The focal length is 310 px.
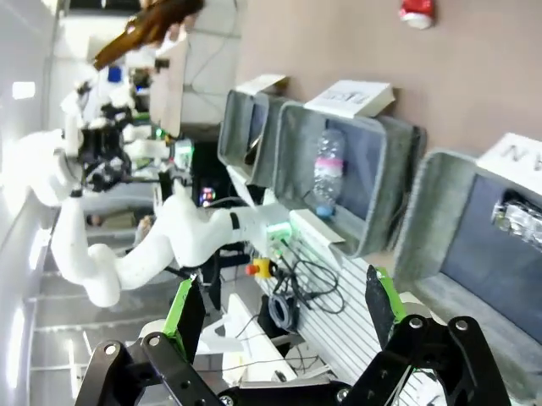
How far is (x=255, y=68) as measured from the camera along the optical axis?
2.959 feet

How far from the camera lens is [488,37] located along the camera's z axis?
0.273 m

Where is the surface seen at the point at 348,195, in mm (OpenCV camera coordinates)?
(159, -29, 574)

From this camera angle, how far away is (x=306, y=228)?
555mm

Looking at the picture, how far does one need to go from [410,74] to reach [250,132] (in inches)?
18.19

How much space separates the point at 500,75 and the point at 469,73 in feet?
0.168

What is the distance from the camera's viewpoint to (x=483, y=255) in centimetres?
33.2

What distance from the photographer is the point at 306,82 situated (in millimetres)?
677

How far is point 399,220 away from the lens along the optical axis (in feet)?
1.499

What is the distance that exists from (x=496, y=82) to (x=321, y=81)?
0.401 meters

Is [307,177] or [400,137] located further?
[307,177]

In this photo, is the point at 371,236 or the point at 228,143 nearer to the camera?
the point at 371,236

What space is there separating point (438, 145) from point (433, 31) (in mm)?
176

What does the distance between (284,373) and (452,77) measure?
35.51 inches

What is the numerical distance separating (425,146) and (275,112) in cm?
31.0

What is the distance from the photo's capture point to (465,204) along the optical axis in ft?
1.160

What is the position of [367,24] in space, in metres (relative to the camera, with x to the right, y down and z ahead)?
(0.195, -0.356, 0.492)

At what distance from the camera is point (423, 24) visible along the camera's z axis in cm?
36.1

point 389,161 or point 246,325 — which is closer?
point 389,161

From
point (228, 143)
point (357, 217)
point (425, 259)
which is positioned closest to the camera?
point (425, 259)

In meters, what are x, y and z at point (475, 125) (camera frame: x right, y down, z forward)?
(0.275, -0.111, 0.327)

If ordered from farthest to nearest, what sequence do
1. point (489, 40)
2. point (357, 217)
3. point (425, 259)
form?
point (357, 217) → point (425, 259) → point (489, 40)

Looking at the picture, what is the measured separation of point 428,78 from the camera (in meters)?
0.390
